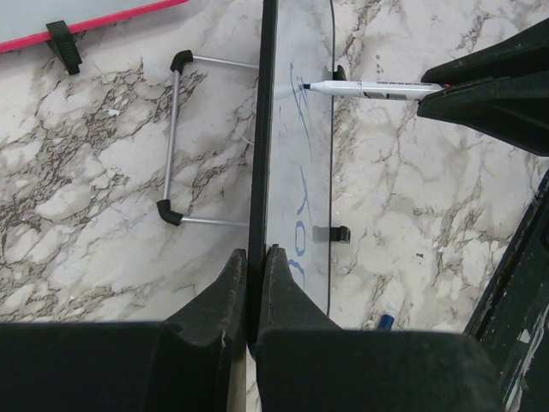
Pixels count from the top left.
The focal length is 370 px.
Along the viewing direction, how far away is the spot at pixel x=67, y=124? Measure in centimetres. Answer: 30
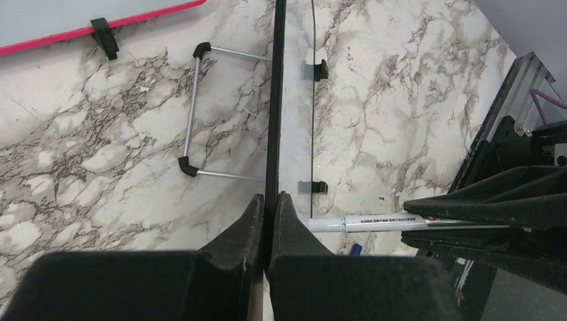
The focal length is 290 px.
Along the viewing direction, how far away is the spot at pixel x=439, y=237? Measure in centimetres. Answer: 15
